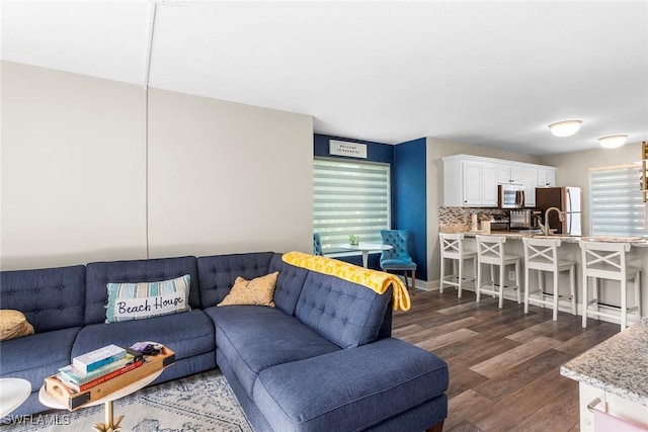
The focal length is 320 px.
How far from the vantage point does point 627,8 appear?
195cm

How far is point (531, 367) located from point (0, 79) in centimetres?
489

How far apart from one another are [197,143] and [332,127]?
198cm

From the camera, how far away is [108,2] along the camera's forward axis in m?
1.91

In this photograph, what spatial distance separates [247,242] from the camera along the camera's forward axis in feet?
11.9

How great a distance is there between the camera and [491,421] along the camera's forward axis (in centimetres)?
197

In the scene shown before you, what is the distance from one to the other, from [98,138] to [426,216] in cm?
444

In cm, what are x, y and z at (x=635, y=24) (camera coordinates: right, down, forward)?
(206, -126, 212)

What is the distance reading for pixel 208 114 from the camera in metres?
3.39

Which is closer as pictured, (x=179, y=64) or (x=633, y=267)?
(x=179, y=64)

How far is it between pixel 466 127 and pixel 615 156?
3.52 m

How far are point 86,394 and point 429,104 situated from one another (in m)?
3.81

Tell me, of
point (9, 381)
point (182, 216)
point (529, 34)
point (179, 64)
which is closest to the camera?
point (9, 381)

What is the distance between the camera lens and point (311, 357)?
1868 millimetres

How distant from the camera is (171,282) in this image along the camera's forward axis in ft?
8.86

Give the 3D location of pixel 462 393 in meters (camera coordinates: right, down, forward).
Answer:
(0.98, 1.26, 2.28)

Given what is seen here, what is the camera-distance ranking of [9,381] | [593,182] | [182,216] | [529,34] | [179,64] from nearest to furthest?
[9,381], [529,34], [179,64], [182,216], [593,182]

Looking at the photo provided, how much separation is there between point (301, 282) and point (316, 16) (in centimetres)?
197

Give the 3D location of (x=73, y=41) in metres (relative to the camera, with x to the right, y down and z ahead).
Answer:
(-1.83, -1.27, 2.34)

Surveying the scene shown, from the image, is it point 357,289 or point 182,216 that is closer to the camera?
point 357,289

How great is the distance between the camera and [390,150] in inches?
226

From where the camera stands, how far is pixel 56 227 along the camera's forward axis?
2730 mm

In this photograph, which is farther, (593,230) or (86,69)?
(593,230)
